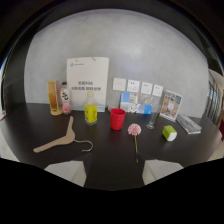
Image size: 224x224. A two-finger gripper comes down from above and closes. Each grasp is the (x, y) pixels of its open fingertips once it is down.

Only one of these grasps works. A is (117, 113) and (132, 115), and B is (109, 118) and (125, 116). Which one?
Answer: B

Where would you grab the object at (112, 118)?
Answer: [[108, 115], [126, 118]]

